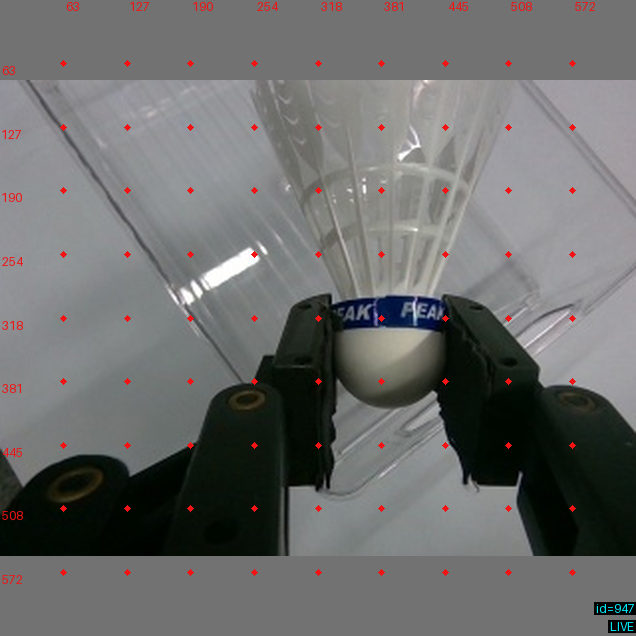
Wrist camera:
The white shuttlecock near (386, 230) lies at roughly 91 mm from the camera.
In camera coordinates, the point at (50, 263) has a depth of 214 mm.
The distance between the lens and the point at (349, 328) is 95 mm.
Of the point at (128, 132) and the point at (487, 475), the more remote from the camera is the point at (128, 132).
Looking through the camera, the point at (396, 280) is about 93 mm away.
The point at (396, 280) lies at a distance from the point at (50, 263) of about 189 mm.
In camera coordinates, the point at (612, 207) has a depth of 240 mm.
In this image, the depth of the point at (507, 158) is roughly 242 mm.
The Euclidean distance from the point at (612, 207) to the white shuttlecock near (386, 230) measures 221 mm.
